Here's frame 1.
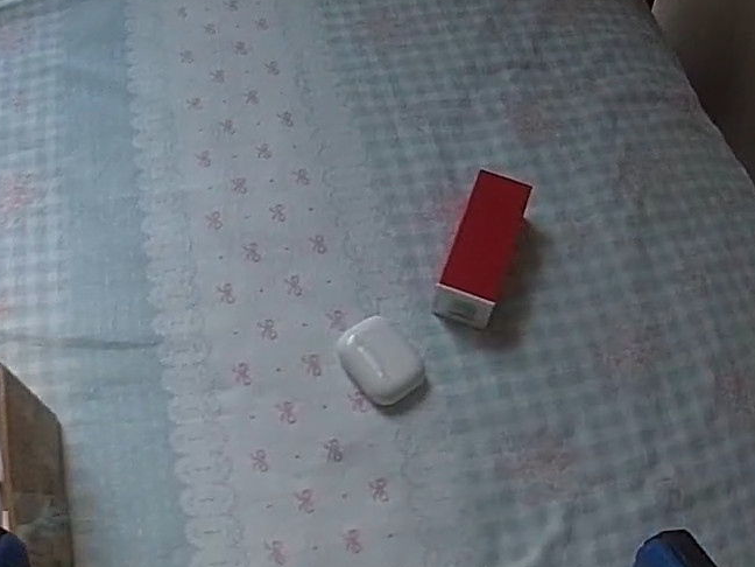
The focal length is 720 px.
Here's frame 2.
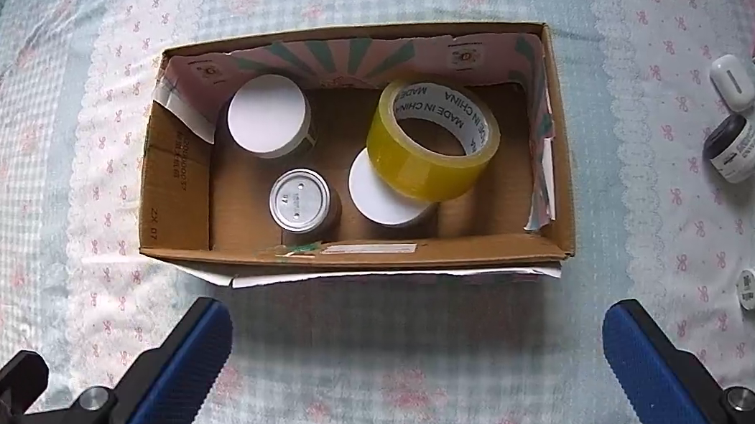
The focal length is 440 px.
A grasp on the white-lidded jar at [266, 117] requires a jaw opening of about 0.070 metres.
